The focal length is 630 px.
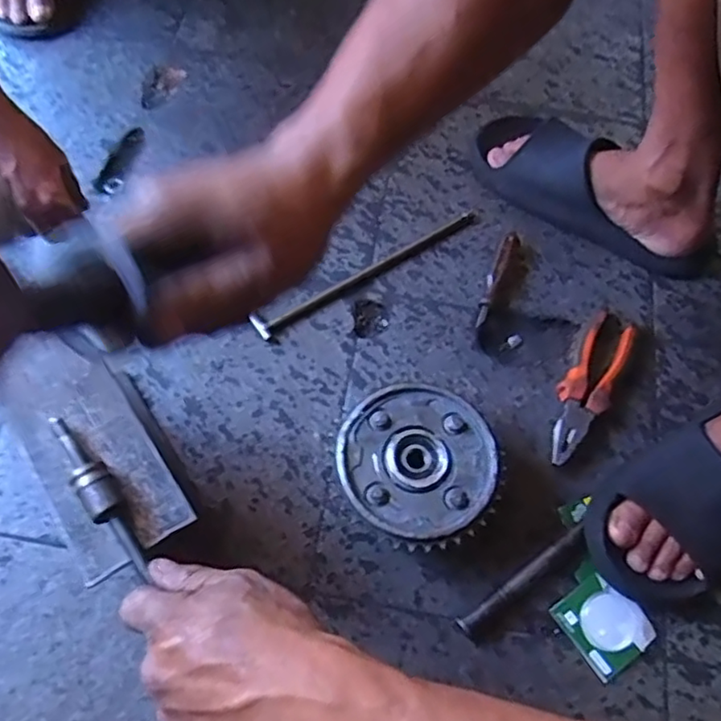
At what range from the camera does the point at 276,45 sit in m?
0.77

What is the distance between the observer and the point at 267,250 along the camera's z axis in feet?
0.89

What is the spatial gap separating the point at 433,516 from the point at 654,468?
0.680 ft

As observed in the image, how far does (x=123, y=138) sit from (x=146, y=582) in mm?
528

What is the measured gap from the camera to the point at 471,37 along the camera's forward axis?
1.093ft

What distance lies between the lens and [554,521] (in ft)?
1.82

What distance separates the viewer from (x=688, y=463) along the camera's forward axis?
1.761ft

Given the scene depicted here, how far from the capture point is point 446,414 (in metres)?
0.53

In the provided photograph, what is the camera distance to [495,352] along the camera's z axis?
2.092 feet

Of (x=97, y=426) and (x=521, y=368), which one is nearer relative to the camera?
(x=97, y=426)

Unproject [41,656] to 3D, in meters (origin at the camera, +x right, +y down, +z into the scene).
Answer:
(-0.249, 0.231, 0.489)

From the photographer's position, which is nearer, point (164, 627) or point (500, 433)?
point (164, 627)

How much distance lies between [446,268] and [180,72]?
402 millimetres

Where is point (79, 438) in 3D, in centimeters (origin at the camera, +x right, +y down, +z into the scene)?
(-18.5, 5.2, 41.2)

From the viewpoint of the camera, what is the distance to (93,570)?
0.38 meters

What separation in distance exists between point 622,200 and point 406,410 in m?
0.32

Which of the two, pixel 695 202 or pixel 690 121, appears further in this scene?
pixel 695 202

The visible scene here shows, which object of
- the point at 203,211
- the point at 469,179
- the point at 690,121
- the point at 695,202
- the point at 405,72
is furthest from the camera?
the point at 469,179

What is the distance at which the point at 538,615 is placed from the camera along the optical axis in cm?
52.7

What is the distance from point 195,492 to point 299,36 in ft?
1.88

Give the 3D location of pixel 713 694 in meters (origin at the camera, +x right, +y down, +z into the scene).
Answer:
(0.283, 0.268, 0.503)

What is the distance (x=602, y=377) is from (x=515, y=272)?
14.4cm

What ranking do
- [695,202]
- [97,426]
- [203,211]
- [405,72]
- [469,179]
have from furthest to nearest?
[469,179] > [695,202] > [97,426] > [405,72] > [203,211]
